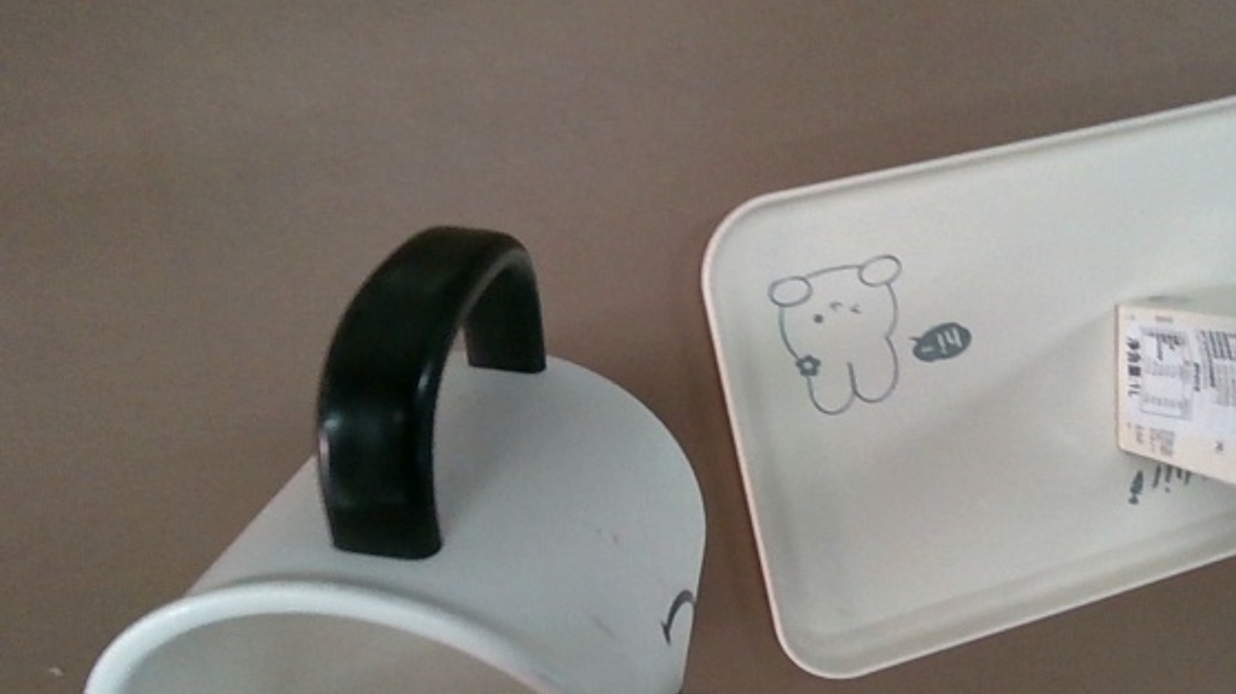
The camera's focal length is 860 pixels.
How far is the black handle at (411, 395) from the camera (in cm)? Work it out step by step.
Actual size ≈ 4.9 cm
Edge pixels: (331, 534), (505, 234)
Apparent size = √((505 - 331)² + (534 - 234)²) = 347 px
Depth = focal length · actual size / apparent size = 860 · 4.9 / 347 = 12.1 cm
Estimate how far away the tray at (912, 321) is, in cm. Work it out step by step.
Actual size ≈ 22.1 cm
Edge pixels: (1002, 149), (1098, 597)
Apparent size = √((1098 - 1002)² + (597 - 149)²) = 458 px
Depth = focal length · actual size / apparent size = 860 · 22.1 / 458 = 41.5 cm
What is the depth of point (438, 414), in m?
0.143
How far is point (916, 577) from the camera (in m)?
0.402
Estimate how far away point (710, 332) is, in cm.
36.0
